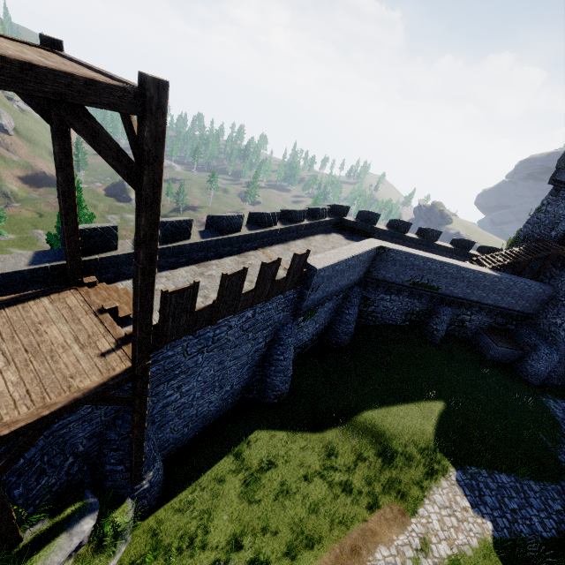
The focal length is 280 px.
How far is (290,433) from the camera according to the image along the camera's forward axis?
51.1ft

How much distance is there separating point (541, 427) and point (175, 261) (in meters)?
24.9

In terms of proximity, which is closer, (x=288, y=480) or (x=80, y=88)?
(x=80, y=88)

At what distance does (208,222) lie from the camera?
1394cm

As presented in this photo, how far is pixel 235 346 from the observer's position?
41.3 feet

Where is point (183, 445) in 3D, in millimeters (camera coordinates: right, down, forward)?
(-4971, 8153, 14141)

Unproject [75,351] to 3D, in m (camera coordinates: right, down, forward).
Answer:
(-4.99, 1.67, 6.81)

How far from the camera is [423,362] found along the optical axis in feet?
70.5

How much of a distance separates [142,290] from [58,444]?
5.86m

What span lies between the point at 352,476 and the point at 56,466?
11.8 metres

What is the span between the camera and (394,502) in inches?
500

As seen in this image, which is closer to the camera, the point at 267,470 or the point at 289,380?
the point at 267,470

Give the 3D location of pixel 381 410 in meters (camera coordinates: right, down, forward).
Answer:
(6.02, 7.73, 17.12)

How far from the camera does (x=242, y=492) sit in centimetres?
1227

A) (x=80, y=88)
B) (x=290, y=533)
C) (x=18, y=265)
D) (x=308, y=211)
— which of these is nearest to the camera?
(x=80, y=88)

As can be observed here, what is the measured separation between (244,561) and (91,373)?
905 cm

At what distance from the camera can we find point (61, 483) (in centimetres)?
803

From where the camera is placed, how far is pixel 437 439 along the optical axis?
51.3 feet

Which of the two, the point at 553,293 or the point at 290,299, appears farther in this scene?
the point at 553,293

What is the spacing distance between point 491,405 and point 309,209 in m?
18.2

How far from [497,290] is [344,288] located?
13529mm

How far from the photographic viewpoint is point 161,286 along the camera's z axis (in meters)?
10.8

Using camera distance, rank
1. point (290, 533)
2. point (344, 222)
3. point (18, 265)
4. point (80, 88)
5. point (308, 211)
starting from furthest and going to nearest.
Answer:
point (344, 222)
point (308, 211)
point (290, 533)
point (18, 265)
point (80, 88)
